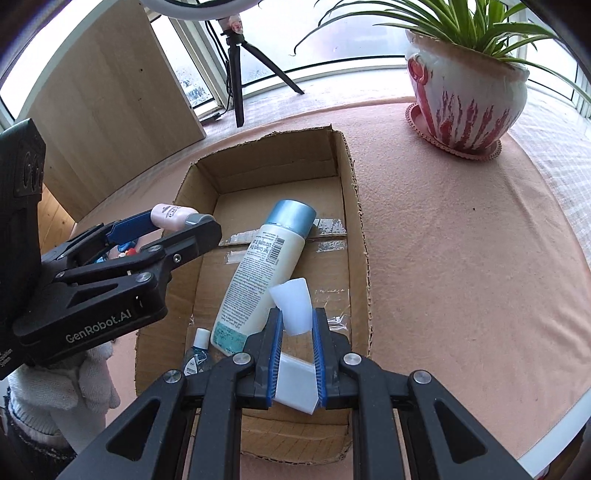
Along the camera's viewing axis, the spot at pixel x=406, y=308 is 165 millimeters out.
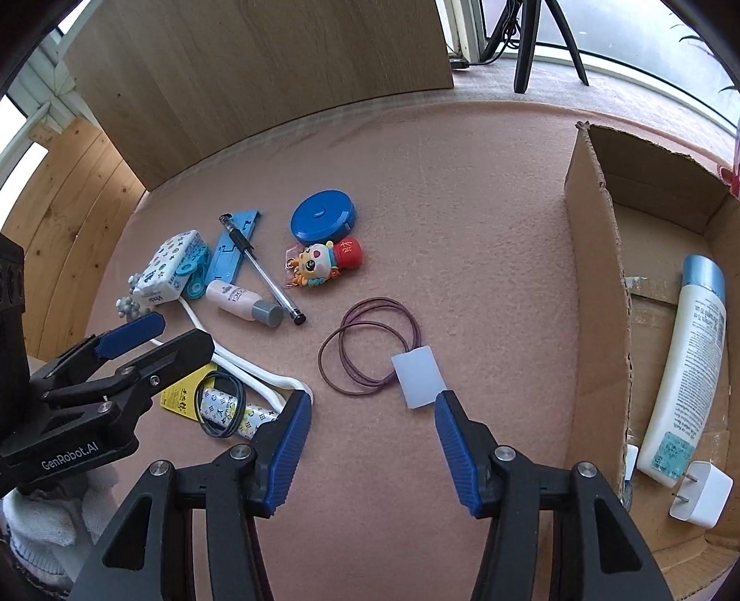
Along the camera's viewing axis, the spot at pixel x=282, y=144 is 296 millimeters out.
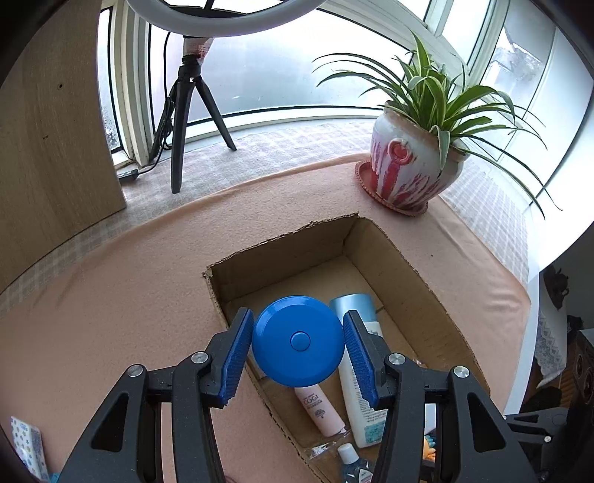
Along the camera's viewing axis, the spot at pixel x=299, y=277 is 237 millimeters out.
